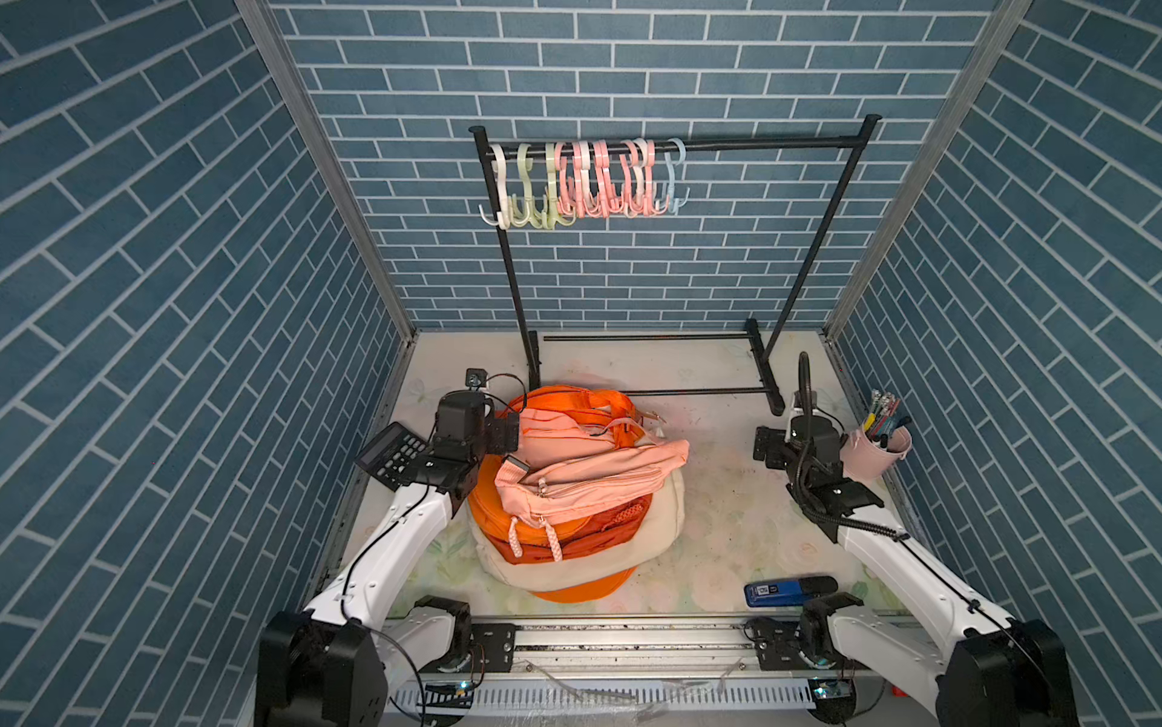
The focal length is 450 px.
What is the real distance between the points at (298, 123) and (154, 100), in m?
0.286
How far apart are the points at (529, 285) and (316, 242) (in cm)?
46.3
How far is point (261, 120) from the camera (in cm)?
74.4
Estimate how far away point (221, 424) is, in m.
0.654
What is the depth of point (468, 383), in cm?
72.1
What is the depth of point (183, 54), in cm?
59.9
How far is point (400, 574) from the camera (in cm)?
48.3
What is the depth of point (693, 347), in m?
1.217
